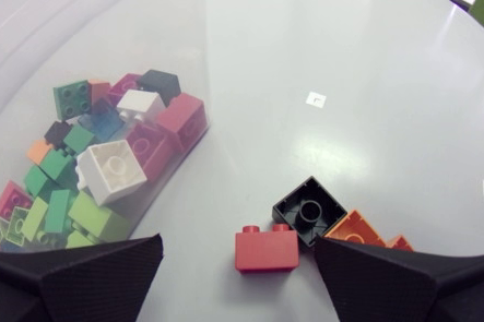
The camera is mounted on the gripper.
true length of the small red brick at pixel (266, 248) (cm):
3.1
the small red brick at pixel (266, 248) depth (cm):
12.0
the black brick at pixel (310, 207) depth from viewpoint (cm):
13.7
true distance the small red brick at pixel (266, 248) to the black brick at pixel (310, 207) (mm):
38
